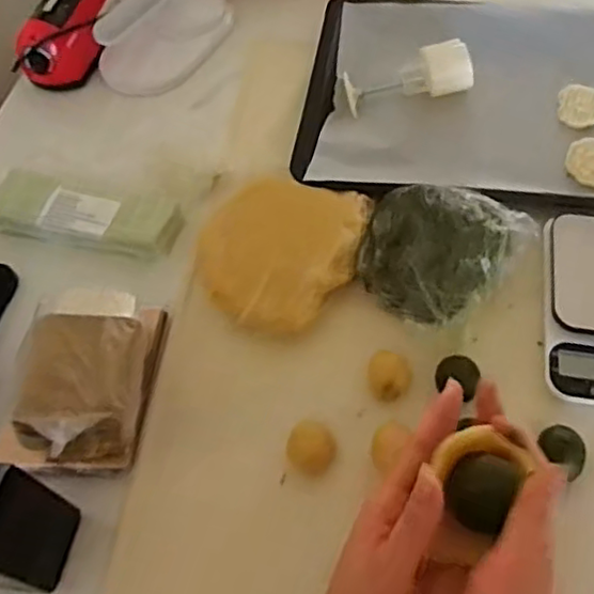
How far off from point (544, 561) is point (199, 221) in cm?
42.7

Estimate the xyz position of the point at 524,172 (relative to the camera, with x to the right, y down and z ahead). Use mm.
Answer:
(248, -136, 684)

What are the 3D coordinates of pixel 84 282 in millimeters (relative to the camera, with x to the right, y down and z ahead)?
(-191, -23, 669)

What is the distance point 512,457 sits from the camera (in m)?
0.398

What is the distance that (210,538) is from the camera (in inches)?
22.18

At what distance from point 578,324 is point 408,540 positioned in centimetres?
28.0

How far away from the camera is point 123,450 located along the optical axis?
22.56 inches

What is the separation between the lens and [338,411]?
0.586m

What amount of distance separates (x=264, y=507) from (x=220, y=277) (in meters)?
0.190

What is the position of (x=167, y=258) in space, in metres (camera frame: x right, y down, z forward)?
(-0.118, -0.045, 0.666)

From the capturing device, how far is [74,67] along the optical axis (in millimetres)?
787

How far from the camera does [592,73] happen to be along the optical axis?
2.334ft

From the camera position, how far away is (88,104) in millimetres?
809

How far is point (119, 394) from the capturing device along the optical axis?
1.735 feet

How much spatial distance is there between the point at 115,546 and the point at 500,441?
0.311 meters

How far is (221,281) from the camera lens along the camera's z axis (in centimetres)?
62.2

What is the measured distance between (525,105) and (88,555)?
0.590 meters

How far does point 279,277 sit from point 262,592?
0.760ft
